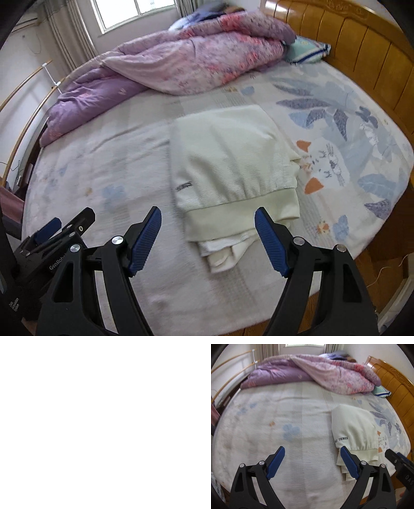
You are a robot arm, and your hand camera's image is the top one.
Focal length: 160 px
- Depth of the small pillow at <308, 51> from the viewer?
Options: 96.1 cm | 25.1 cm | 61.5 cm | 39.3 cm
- 61.5 cm
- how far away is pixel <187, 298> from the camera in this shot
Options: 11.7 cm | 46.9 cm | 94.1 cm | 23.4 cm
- 23.4 cm
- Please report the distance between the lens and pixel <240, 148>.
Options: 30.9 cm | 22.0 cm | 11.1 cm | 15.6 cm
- 30.9 cm
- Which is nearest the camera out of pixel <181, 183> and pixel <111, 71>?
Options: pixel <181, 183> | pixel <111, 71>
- pixel <181, 183>
